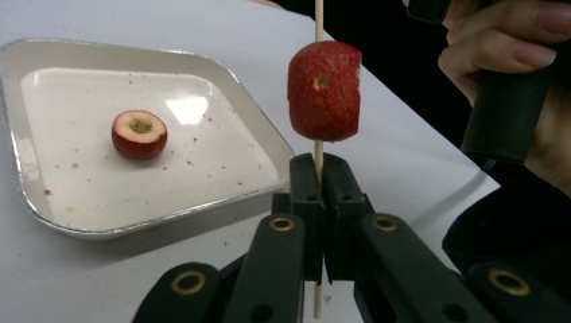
camera-nearest of the surface at x=375, y=166 and the surface at x=349, y=221: surface at x=349, y=221
the surface at x=12, y=106-the surface at x=97, y=14 closer to camera: surface at x=12, y=106
camera range to the surface at x=160, y=190 (cm): 16.3
viewer distance to the surface at x=62, y=268 (cm): 12.1
the surface at x=406, y=238 z distance from camera (cm): 6.5
real distance the surface at x=12, y=106 to the surface at x=349, y=221 (cm): 17.9
Euclidean the surface at x=160, y=190–the surface at x=97, y=14 (cm): 20.9
